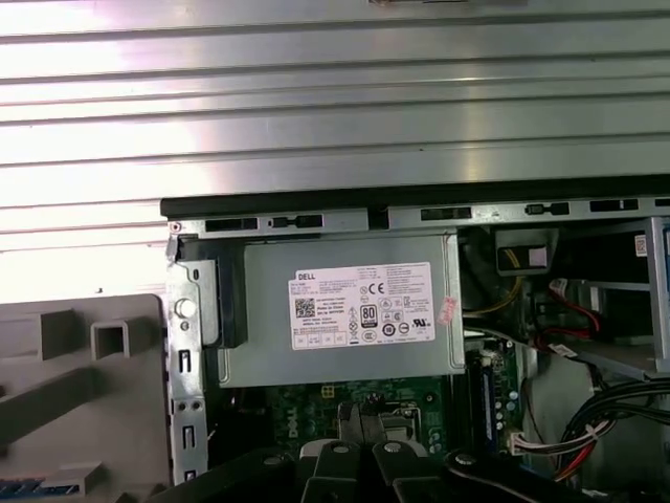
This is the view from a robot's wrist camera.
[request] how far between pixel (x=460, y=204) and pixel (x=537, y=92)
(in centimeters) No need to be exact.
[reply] 25 cm
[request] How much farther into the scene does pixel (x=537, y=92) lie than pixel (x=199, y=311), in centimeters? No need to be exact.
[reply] 18 cm
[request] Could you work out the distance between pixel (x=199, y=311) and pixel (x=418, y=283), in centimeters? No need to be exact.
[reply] 12 cm
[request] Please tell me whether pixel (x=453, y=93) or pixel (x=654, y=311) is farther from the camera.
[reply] pixel (x=453, y=93)
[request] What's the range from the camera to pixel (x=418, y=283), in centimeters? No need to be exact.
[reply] 22 cm
